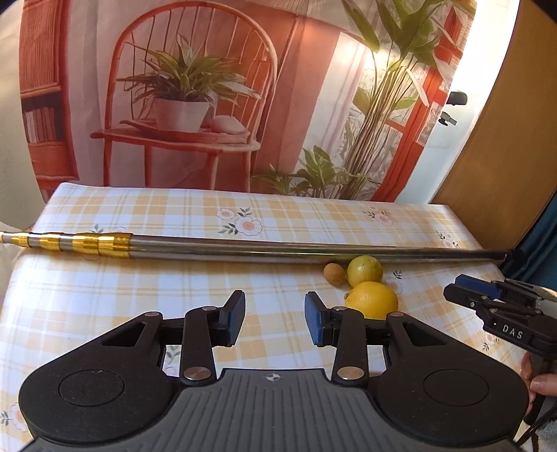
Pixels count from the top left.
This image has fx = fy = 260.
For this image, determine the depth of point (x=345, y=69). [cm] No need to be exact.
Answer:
Somewhere near 52 cm.
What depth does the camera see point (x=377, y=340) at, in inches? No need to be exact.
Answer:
The depth is 4 in.
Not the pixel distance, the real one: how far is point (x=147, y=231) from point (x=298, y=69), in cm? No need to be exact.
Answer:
49 cm or so.
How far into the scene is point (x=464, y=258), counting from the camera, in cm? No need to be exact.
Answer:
About 42 cm from the camera.
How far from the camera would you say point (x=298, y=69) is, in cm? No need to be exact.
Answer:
I'd say 52 cm.
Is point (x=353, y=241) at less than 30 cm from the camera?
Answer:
No
